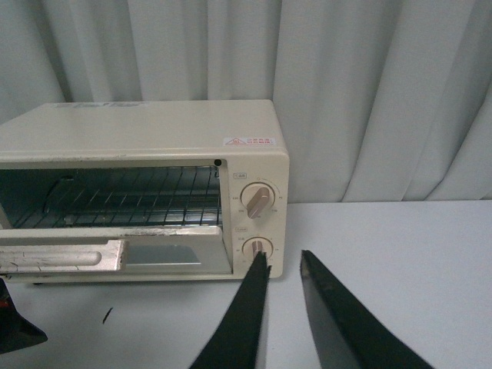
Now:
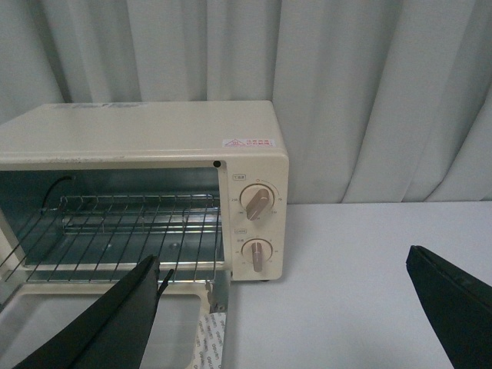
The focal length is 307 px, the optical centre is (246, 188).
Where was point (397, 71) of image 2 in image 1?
[397, 70]
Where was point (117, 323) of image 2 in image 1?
on the gripper
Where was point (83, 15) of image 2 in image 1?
[84, 14]
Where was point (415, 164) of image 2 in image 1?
[415, 163]
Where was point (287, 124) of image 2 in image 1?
[288, 123]
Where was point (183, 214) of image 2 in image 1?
[184, 212]
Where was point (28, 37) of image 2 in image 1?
[30, 36]
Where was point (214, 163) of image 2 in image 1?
[215, 161]
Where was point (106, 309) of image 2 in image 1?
on the gripper
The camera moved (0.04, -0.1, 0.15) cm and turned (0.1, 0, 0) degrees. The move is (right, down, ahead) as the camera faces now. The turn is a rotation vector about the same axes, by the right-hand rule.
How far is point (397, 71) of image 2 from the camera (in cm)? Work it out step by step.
In image 1: (397, 70)
Lens distortion: small
Corrected for the turn = (397, 70) rotated by (-0.1, 0, 0) degrees = (397, 71)
Shift in x = 397 - 397 = 0 px, too small to triangulate
Depth ~ 42.5 cm
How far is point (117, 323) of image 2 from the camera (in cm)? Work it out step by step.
In image 1: it moves with the camera, so can't triangulate
Depth ~ 7.3 cm
